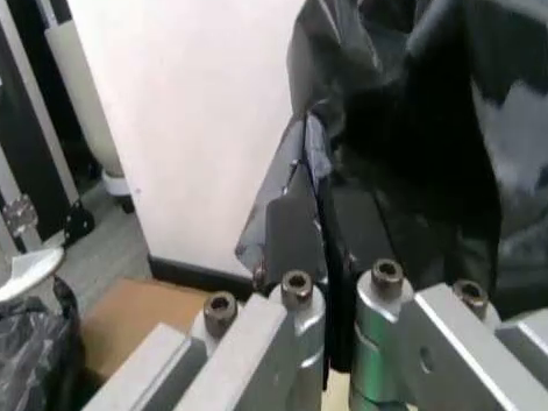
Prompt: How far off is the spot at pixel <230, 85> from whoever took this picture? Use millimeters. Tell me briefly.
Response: The spot at pixel <230, 85> is at a depth of 603 mm.

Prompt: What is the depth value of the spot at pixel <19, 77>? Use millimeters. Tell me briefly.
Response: In camera coordinates, the spot at pixel <19, 77> has a depth of 1051 mm.

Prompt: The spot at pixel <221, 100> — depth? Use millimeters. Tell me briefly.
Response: The spot at pixel <221, 100> has a depth from the camera of 627 mm.

